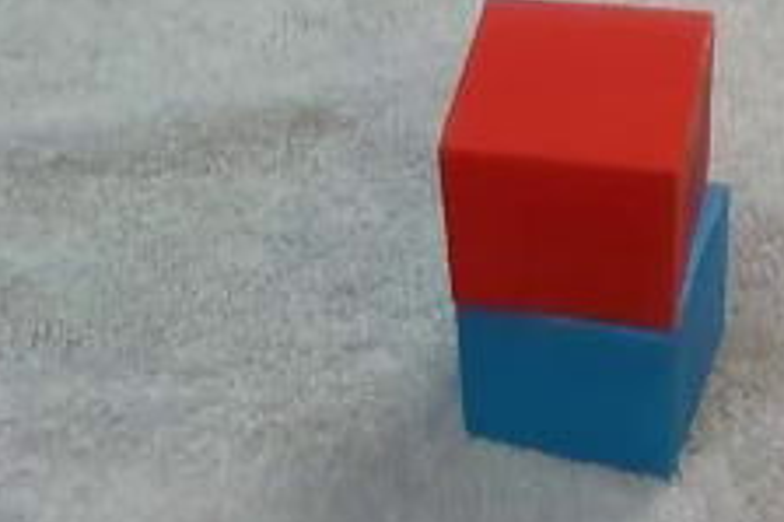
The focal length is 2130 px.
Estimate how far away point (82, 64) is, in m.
0.498
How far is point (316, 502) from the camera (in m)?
0.402
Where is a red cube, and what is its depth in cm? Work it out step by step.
Pixel: (575, 148)
Endpoints: (560, 313), (588, 6)
Apparent size = √((588 − 560)² + (313 − 6)²) = 308 px
Actual size ≈ 5.3 cm
Distance = focal length × actual size / apparent size = 2130 × 5.3 / 308 = 36.7 cm
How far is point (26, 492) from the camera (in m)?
0.414
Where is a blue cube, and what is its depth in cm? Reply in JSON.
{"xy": [607, 394], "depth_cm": 38.3}
